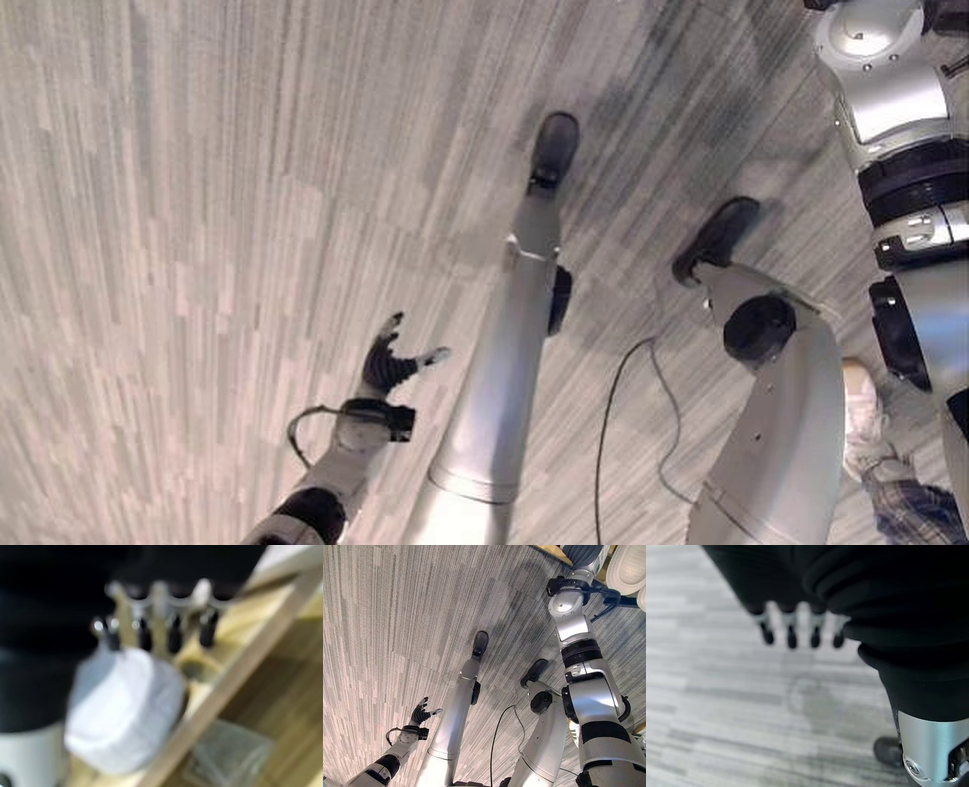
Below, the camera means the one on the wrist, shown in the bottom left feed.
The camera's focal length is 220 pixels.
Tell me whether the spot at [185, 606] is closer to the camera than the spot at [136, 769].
yes
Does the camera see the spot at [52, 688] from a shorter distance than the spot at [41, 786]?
yes
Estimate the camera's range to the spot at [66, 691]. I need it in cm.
Depth: 7.2 cm.
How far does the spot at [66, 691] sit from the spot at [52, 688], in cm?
My estimate is 0.5 cm.
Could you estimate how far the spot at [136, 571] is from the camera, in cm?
It's 7.1 cm away.
